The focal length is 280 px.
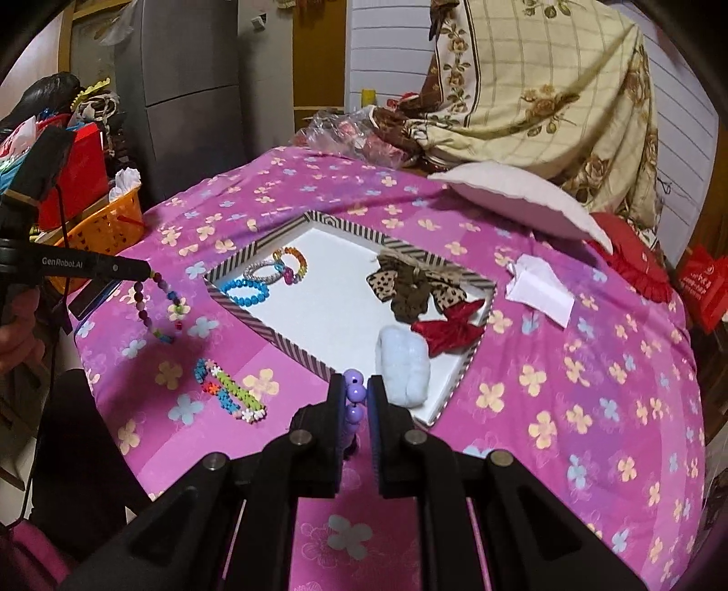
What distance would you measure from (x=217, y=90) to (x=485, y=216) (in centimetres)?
137.7

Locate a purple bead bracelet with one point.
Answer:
(354,400)

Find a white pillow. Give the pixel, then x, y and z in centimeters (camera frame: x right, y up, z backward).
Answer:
[519, 200], at (33.3, 21.8, -44.8)

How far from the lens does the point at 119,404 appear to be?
0.769 feet

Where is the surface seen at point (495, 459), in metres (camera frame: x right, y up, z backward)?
(0.039, -0.040, -0.059)

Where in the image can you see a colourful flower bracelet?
(230, 391)

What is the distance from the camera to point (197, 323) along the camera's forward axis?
32.8 cm

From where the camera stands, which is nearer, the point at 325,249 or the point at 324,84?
the point at 325,249

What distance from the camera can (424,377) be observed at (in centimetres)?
24.0

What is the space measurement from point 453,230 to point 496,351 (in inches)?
11.39

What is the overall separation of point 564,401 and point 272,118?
188.2cm

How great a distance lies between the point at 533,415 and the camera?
0.797 feet

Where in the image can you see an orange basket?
[98, 230]

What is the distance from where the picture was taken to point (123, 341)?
0.978 feet

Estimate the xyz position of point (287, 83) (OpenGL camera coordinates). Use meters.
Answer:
(-0.359, 1.284, -1.157)

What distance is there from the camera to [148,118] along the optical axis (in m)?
0.74

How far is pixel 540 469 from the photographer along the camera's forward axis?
198 millimetres

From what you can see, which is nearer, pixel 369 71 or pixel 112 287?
pixel 112 287

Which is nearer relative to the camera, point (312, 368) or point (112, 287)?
point (312, 368)

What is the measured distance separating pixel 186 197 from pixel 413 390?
0.76 metres

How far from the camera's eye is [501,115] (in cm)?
68.2
